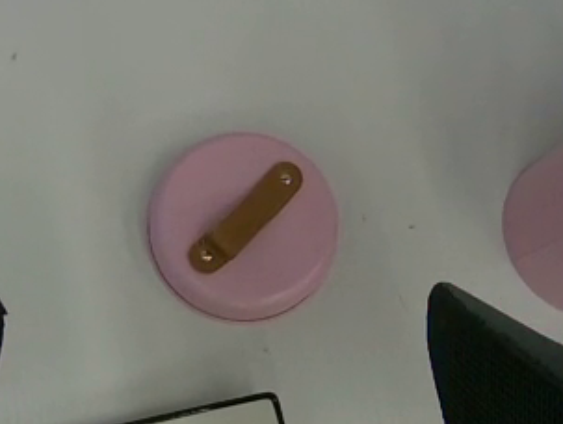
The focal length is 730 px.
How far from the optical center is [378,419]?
0.41m

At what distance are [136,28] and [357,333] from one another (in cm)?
22.8

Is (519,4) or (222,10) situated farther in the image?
(519,4)

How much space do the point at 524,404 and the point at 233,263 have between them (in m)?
0.30

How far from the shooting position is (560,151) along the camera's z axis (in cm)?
41.5

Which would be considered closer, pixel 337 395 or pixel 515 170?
pixel 337 395

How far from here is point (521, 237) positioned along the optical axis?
0.44 metres

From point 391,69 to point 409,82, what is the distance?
0.047 ft

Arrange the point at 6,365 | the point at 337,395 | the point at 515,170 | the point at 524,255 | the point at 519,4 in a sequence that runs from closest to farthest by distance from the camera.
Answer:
the point at 6,365
the point at 337,395
the point at 524,255
the point at 515,170
the point at 519,4

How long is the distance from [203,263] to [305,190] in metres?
0.07

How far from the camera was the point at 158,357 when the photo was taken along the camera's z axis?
0.40m

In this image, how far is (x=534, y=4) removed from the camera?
1.651 feet

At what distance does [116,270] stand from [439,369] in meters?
0.29

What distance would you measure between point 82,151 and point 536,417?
359 millimetres

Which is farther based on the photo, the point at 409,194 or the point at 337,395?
the point at 409,194

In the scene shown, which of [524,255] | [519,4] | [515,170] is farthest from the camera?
[519,4]

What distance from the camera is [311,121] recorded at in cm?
45.0

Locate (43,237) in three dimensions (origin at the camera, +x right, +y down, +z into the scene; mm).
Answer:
(-135, 14, 402)

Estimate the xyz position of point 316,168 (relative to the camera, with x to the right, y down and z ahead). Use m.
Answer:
(0.020, -0.025, 0.422)

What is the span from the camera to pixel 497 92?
479mm

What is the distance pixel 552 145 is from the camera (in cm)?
47.5

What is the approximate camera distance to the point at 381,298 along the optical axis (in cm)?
42.8

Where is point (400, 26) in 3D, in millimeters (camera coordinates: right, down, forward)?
(76, -120, 480)
